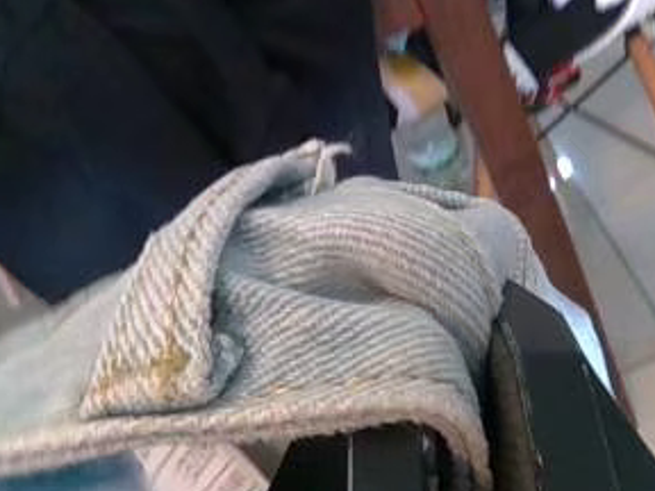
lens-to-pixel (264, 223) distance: 93 millimeters
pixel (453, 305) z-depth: 86 millimeters
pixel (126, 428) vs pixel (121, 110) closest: Pixel (126, 428)
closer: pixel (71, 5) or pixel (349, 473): Pixel (349, 473)
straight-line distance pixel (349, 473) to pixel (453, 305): 20 millimeters
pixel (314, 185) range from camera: 104 millimeters
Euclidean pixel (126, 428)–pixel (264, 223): 25 millimeters
